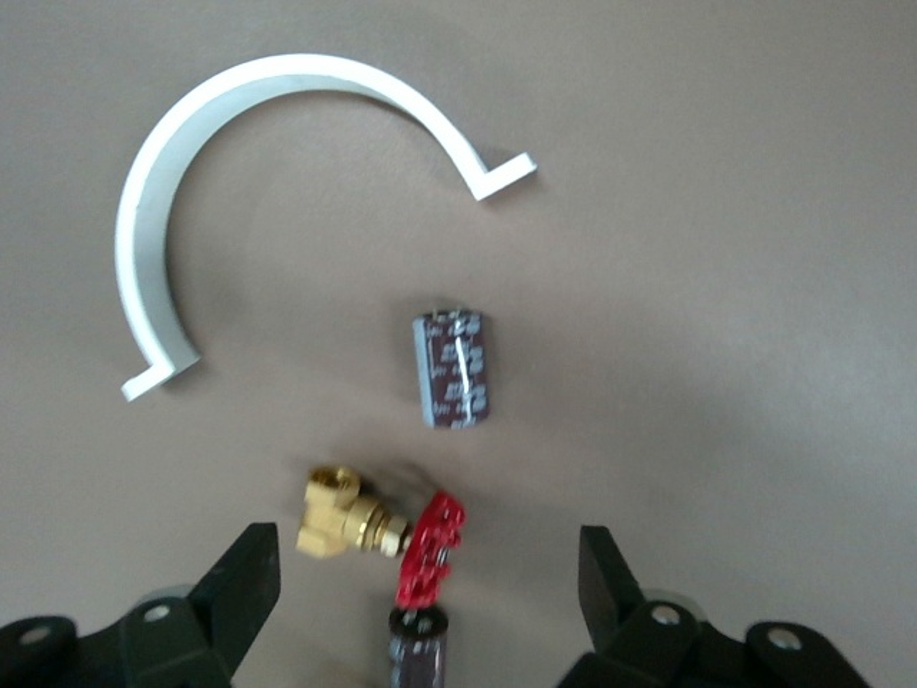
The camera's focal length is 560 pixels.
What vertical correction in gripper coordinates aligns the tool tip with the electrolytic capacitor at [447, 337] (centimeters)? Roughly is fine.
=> up: 6 centimeters
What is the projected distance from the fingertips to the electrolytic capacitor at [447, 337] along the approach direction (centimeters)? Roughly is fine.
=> approximately 7 centimeters
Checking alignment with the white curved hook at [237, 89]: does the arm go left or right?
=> left
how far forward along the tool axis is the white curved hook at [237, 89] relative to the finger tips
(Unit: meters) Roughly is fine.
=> approximately 0.07 meters
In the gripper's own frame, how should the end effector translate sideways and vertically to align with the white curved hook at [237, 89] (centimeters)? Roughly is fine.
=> left: 8 centimeters, then up: 16 centimeters
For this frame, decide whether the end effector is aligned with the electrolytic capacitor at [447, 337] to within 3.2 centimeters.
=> no
